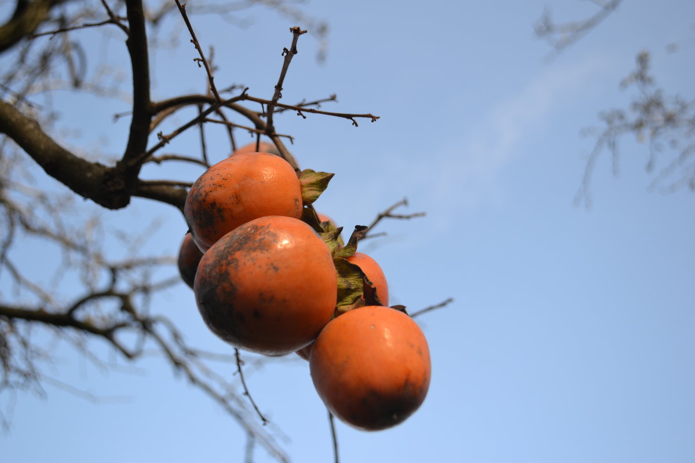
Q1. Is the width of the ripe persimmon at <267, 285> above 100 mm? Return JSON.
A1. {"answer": false}

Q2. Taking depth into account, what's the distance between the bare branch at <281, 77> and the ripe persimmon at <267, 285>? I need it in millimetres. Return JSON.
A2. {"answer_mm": 137}

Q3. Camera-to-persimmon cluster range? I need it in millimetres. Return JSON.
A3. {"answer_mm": 364}

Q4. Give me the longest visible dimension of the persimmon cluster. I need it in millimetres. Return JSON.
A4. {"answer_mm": 154}

